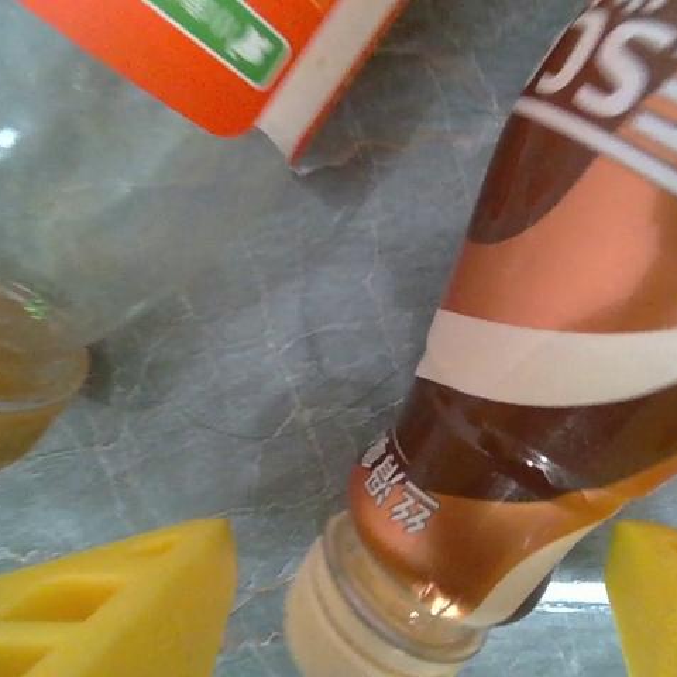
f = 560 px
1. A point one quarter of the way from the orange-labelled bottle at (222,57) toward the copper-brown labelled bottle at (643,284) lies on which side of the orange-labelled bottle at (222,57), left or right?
Right
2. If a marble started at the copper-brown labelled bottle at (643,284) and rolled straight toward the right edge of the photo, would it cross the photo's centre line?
No
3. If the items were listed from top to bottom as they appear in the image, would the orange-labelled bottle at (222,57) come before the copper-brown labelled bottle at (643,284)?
Yes
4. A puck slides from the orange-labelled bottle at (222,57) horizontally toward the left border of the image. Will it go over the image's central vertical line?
No
